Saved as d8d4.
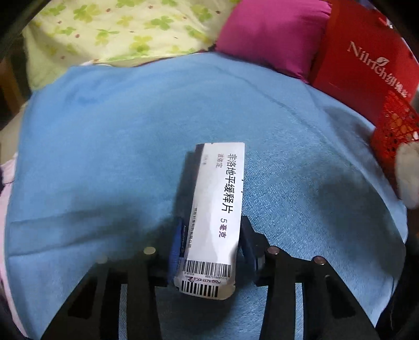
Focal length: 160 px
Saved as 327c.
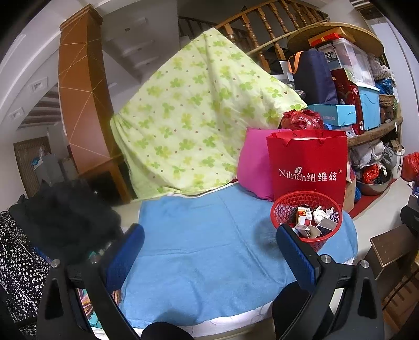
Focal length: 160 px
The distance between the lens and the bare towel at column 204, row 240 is 64.5 cm.
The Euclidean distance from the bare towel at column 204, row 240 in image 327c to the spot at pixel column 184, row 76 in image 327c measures 126.2 cm.
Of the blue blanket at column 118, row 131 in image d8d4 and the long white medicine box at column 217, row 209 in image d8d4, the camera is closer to the long white medicine box.
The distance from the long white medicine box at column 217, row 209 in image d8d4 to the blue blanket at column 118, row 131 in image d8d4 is 17.3 cm.
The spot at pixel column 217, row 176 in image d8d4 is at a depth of 12.5 cm.
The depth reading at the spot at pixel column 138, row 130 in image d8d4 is 18.5 cm.
